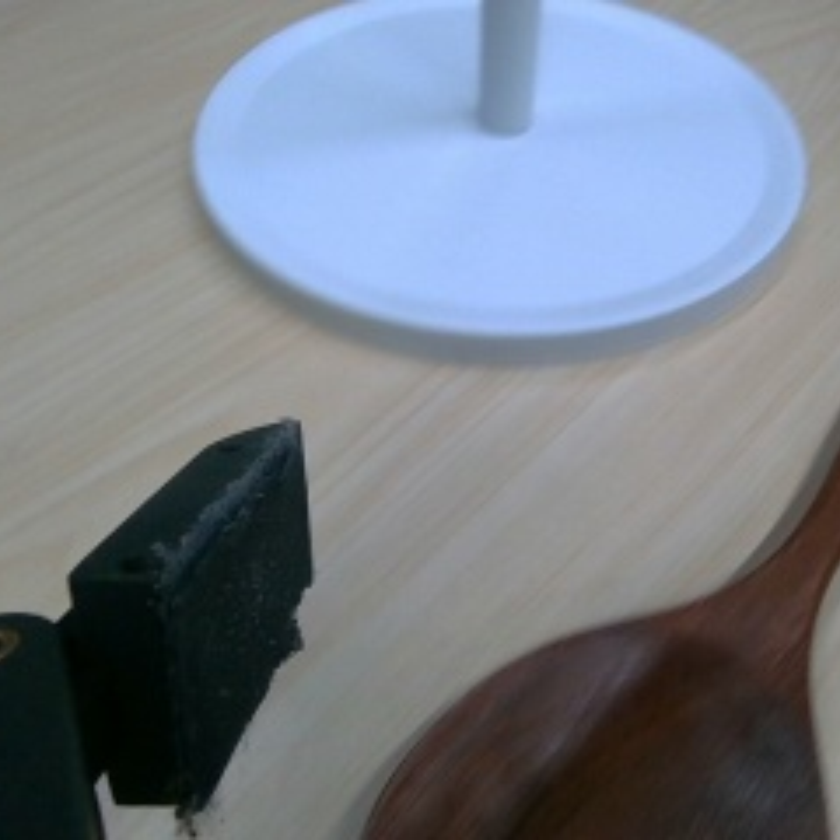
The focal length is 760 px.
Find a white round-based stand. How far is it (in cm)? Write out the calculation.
Pixel: (498, 180)
Opposite edges: (194, 173), (806, 173)
Span in the image = 806 − 194 = 612 px
Real span ≈ 20.3 cm
Distance from the camera = focal length × real span / span in the image = 760 × 20.3 / 612 = 25.2 cm
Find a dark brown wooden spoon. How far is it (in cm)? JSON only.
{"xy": [694, 701], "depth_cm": 15.3}
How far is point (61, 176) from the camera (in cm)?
25.5
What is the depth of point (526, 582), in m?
0.177
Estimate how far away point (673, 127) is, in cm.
27.2
